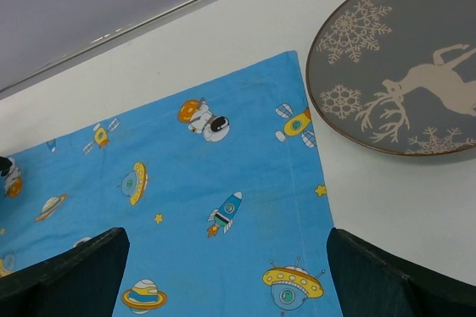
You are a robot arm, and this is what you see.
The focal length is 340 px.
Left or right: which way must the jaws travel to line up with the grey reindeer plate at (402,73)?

Right.

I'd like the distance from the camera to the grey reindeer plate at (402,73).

Around 32.8 cm.

